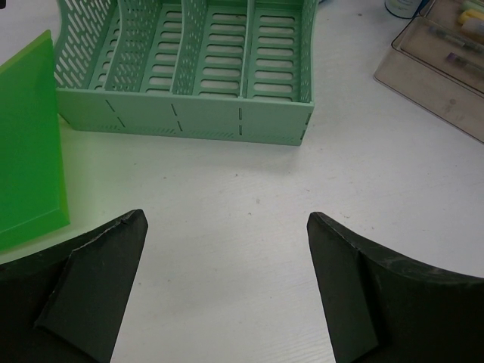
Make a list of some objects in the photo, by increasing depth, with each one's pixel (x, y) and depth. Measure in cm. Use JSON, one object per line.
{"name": "bright green plastic folder", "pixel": [33, 203], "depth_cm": 29.3}
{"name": "transparent plastic pencil case", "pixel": [431, 63], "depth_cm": 45.4}
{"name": "green plastic file organizer", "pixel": [221, 69], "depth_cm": 45.7}
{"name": "pen", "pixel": [452, 57], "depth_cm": 45.7}
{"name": "pen", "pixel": [457, 40], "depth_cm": 46.9}

